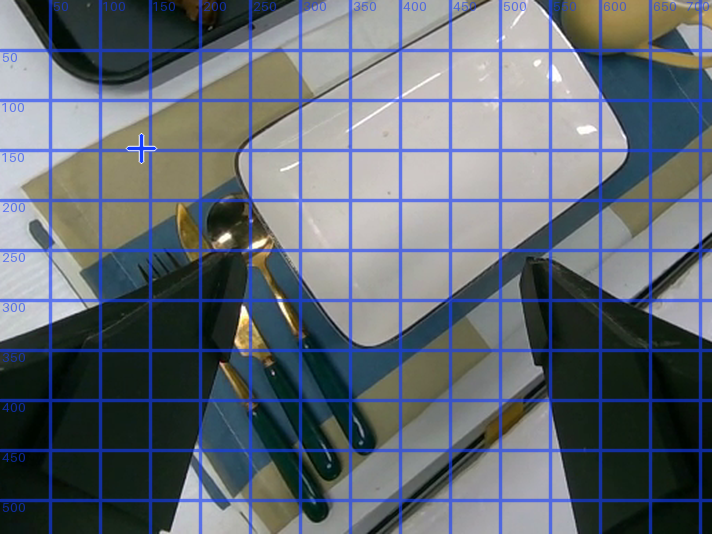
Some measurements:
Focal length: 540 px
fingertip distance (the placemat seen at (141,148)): 25.0 cm
